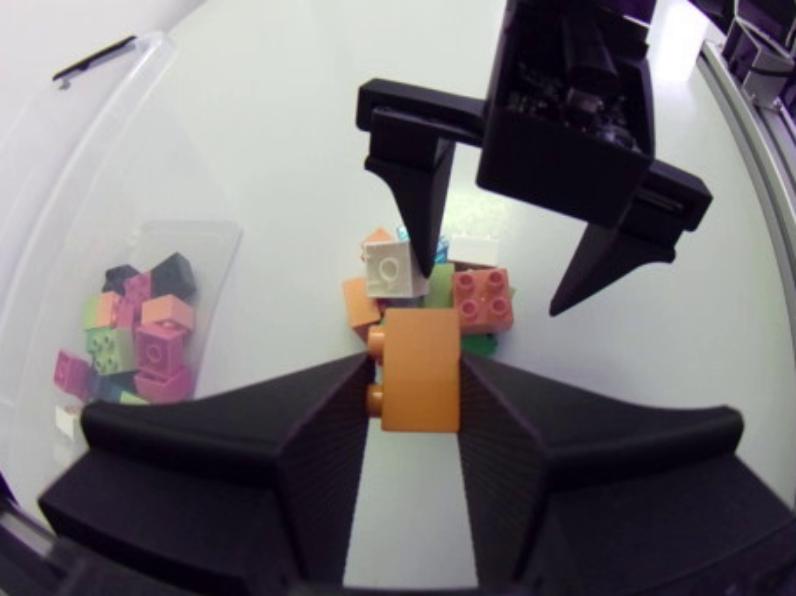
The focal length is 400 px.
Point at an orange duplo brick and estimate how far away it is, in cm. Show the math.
Position in the image: (414, 344)
Endpoints: (412, 309), (412, 430)
Apparent size = 430 - 309 = 121 px
Actual size ~ 3.1 cm
Distance from the camera = focal length * actual size / apparent size = 400 * 3.1 / 121 = 10.2 cm
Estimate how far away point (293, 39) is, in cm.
45.8
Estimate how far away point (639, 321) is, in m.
0.241
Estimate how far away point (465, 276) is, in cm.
21.5
